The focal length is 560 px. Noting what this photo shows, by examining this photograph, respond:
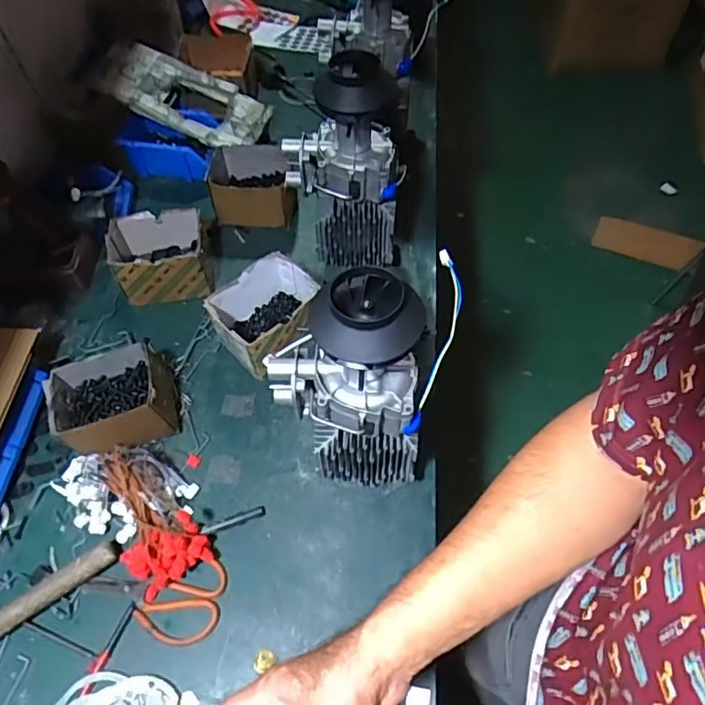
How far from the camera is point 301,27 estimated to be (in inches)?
46.90

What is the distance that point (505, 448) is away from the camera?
1.674 m

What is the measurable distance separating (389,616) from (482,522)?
0.093 metres

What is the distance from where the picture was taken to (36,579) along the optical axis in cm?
69.9

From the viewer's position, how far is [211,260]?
0.936m

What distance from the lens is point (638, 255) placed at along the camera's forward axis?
6.075 feet

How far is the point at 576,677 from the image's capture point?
1.224 feet

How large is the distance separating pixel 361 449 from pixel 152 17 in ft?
3.321

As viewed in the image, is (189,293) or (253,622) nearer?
(253,622)

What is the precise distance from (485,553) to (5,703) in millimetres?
594

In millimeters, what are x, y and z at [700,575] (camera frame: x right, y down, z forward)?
(140, 90, 227)

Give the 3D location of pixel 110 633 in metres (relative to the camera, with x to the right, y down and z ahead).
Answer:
(-0.284, 0.331, 0.663)

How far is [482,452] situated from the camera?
166.7 centimetres

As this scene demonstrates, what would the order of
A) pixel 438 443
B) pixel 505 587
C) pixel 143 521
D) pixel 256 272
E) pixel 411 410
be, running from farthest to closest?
1. pixel 438 443
2. pixel 256 272
3. pixel 143 521
4. pixel 411 410
5. pixel 505 587

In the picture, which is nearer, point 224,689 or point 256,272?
point 224,689

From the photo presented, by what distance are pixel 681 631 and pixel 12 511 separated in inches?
30.71

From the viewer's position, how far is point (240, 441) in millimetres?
796

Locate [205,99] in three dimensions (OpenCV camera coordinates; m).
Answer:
(-0.272, -0.467, 1.041)

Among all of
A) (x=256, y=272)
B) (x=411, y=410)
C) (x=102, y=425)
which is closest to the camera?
(x=411, y=410)

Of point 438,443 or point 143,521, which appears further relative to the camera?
point 438,443

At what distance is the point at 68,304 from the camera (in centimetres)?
93.2

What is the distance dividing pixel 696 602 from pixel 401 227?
84.2 centimetres

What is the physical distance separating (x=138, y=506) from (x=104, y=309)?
427mm
